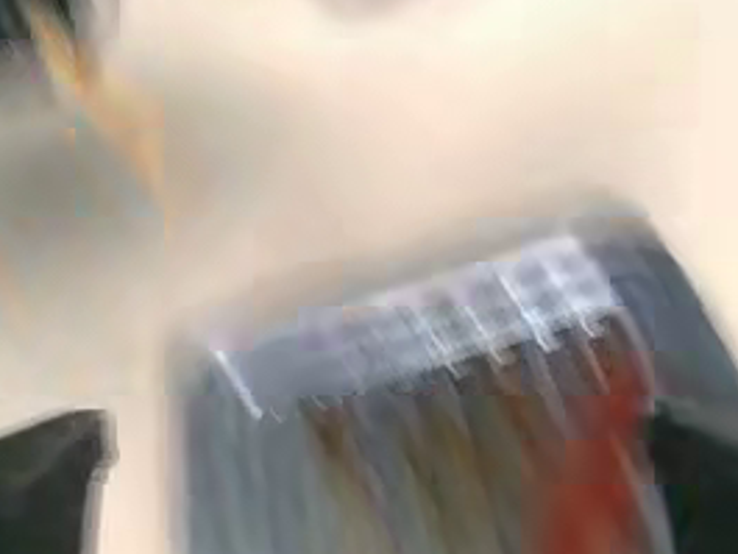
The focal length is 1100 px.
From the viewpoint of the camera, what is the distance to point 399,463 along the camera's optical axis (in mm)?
285

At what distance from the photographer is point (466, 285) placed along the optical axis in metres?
0.33

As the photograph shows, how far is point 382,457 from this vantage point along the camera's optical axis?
288 mm

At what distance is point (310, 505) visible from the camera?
0.28m

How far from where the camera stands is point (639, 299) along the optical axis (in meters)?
0.30

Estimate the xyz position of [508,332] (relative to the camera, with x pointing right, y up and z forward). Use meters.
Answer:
(0.038, -0.016, 0.309)

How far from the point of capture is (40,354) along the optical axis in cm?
36.7

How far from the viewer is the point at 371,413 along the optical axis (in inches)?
11.74

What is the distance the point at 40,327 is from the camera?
1.247ft

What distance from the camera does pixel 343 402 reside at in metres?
0.30

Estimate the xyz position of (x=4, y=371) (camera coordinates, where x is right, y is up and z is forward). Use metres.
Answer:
(-0.125, -0.032, 0.369)

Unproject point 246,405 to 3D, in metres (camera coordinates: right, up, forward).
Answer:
(-0.035, -0.037, 0.310)
